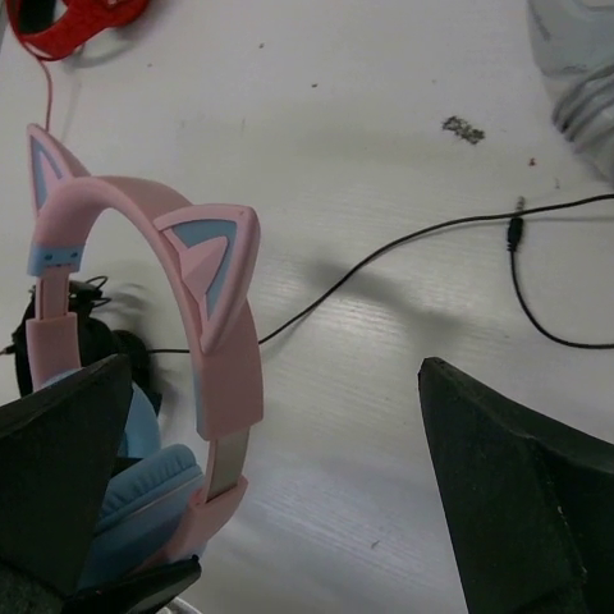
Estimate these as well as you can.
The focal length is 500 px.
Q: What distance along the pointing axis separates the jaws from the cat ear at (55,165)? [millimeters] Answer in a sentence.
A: For the fingertips to be even with the cat ear at (55,165), the arm must advance 118 mm.
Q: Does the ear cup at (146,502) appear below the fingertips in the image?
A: Yes.
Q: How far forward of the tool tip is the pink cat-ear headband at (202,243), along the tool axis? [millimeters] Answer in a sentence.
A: In the pointing direction, the distance still to close between the jaws and the pink cat-ear headband at (202,243) is 44 mm.
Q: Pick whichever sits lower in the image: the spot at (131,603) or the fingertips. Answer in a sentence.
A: The spot at (131,603) is lower in the image.
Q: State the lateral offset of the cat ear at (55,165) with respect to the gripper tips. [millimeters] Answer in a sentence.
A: Relative to the jaws, the side-to-side position of the cat ear at (55,165) is 106 mm to the left.
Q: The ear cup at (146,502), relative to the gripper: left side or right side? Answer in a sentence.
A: The side of the gripper that the ear cup at (146,502) is on is the left.
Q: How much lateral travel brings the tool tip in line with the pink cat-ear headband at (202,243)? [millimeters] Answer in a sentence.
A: Measured sideways from the fingers, the position of the pink cat-ear headband at (202,243) is 25 mm to the left.
